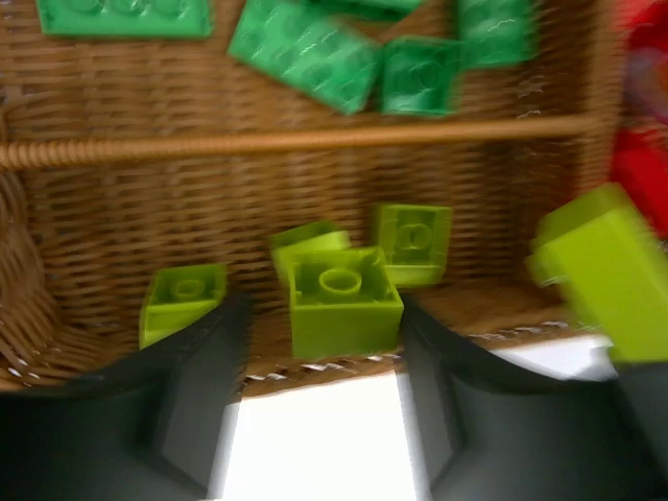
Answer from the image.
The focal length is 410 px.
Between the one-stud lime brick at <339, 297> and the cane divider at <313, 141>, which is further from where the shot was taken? I think the cane divider.
